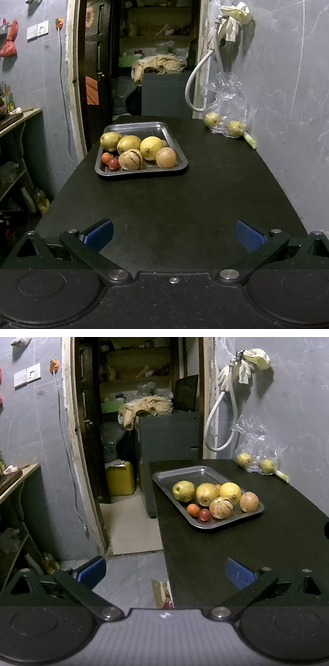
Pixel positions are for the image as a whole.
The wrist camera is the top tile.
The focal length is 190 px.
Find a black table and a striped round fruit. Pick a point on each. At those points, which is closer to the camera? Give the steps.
Black table: at (185, 202), depth: about 33.5 cm
Striped round fruit: at (129, 159), depth: about 37.9 cm
Compare the depths: 33.5 < 37.9
Closer: black table
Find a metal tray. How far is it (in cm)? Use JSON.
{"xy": [144, 126], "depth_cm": 61.5}
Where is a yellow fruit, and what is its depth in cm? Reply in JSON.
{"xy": [151, 147], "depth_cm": 40.7}
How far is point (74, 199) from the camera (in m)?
0.318
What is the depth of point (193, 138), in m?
0.571
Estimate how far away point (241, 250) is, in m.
0.254
